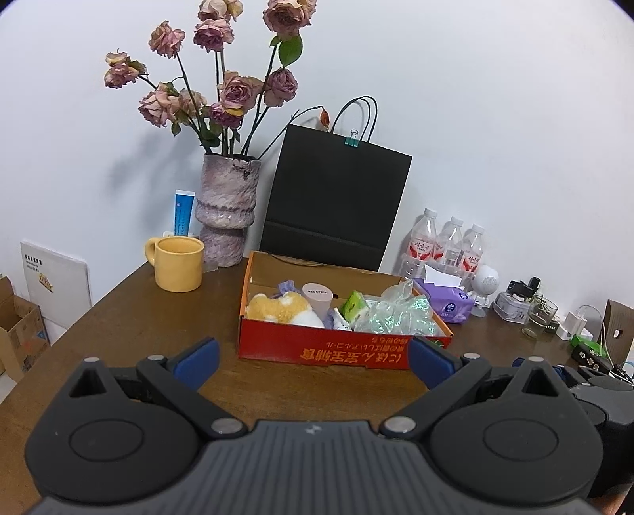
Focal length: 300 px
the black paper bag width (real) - 25.3 cm.
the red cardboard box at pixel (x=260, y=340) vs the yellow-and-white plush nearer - The red cardboard box.
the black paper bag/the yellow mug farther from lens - The black paper bag.
